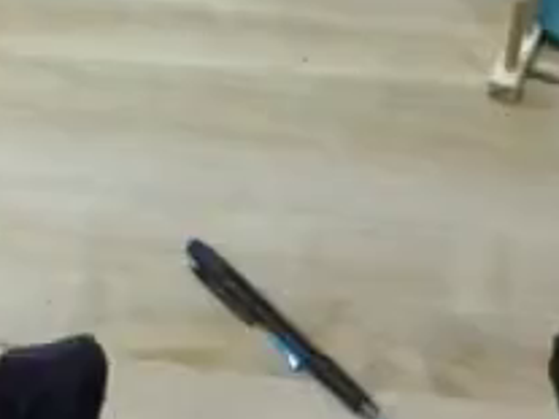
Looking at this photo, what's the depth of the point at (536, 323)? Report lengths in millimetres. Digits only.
479
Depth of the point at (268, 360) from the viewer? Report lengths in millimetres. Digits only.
487
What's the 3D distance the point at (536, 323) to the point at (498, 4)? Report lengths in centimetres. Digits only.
20
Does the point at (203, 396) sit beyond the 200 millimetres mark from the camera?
Yes.
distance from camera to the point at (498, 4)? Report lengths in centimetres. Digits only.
58
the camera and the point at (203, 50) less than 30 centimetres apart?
No.
